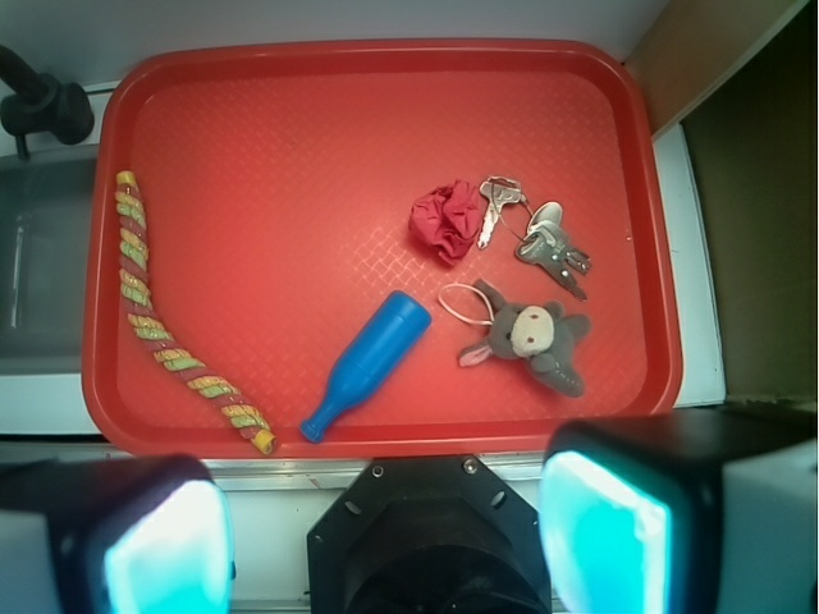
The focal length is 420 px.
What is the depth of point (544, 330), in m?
0.26
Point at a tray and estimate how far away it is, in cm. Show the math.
Position in the image: (385, 91)
Opposite edges: (91, 252), (667, 246)
Apparent size = √((667 - 91)² + (252 - 246)²) = 576 px
Real size ≈ 39.8 cm
Depth = focal length × real size / apparent size = 420 × 39.8 / 576 = 29.0 cm
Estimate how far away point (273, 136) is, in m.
0.30
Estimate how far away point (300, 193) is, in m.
0.30
